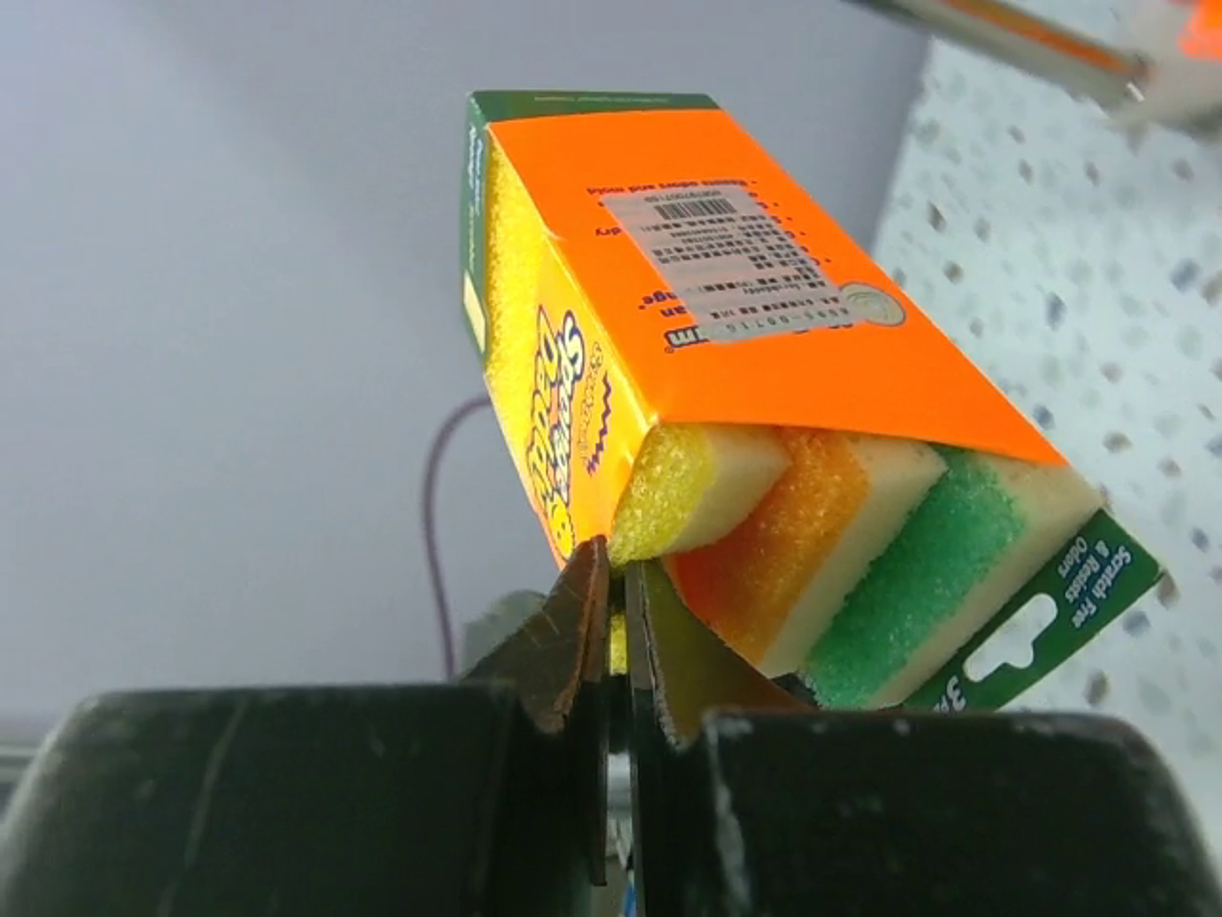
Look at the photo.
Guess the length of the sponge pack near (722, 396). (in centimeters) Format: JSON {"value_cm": 15.3}
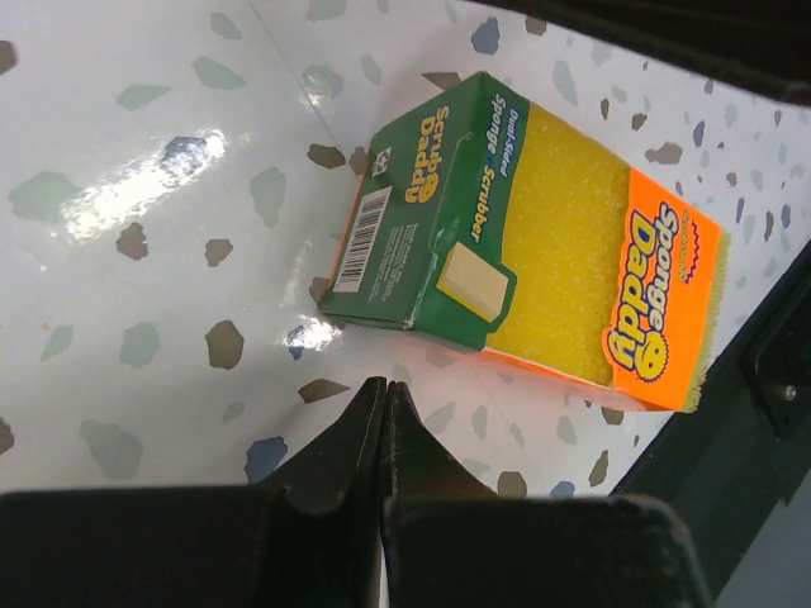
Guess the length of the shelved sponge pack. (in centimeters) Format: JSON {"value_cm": 13.3}
